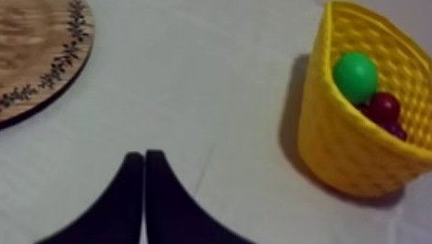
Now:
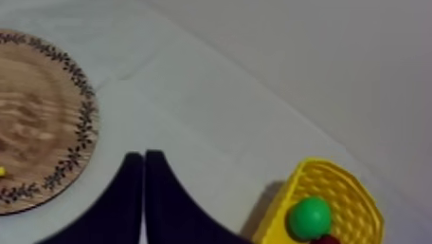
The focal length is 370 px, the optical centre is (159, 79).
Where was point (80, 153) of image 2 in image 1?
[77, 46]
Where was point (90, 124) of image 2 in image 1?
[83, 20]
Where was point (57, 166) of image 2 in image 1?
[53, 63]
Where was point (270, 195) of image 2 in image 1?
[301, 66]
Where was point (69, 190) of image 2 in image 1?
[73, 86]
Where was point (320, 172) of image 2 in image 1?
[348, 21]
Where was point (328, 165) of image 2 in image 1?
[354, 9]
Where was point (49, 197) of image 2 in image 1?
[50, 96]
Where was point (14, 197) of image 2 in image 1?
[6, 104]
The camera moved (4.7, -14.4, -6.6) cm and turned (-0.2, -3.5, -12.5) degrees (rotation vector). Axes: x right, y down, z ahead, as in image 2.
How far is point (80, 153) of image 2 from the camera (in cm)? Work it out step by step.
In image 1: (77, 46)
Lens distortion: small
Corrected for the turn = (77, 46) rotated by (0.2, 3.5, 12.5) degrees = (109, 31)
Parallax in y = 31 - 153 = -122 px
Pixels from centre = 31 - 79 = -48 px
Depth = (focal length × move down - pixels from centre × move ahead) / parallax = (370 × (-14.4) - (-48) × (-6.6)) / (-122) = (-5328 - 316.8) / (-122) = -5644.8 / (-122) = 46.3 cm
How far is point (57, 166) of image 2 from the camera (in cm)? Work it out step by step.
In image 1: (53, 63)
Lens distortion: too large to triangulate
Depth by eye ≈ 43.4 cm
